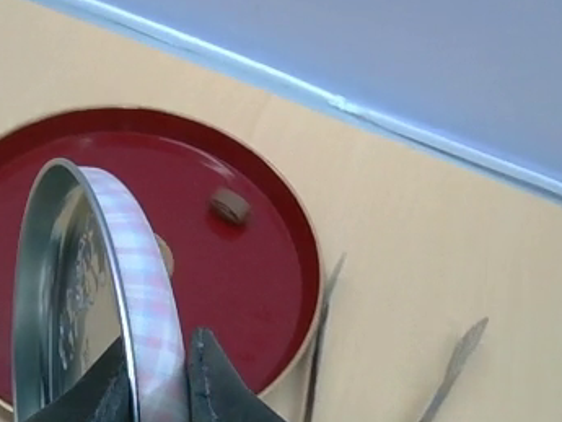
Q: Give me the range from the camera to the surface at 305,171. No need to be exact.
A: 0.60 m
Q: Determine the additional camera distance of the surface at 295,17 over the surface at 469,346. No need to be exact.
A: 0.12 m
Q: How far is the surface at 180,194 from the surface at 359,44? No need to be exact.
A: 0.23 m
